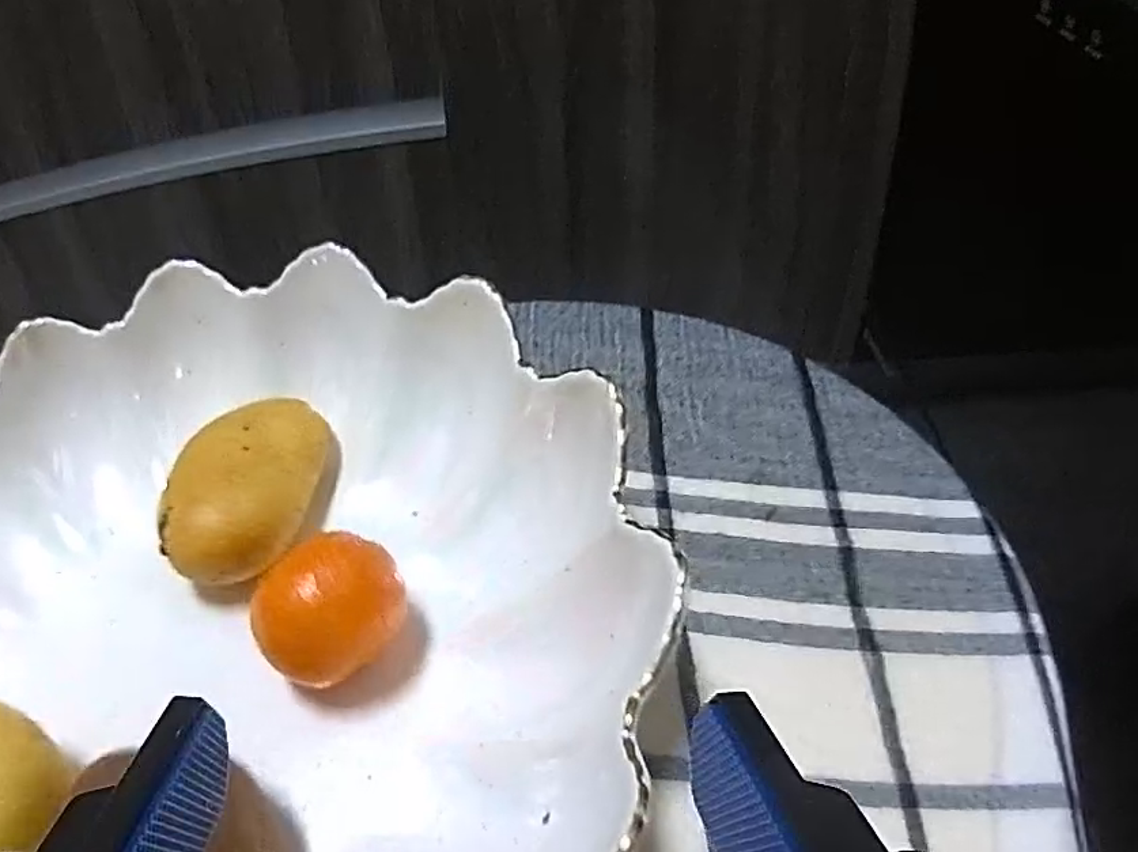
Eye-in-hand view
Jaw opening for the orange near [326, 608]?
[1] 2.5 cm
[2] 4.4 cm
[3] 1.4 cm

2

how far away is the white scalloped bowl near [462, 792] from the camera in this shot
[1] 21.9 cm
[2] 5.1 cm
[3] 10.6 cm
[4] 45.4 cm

1

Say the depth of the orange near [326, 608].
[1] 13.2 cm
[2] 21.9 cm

2

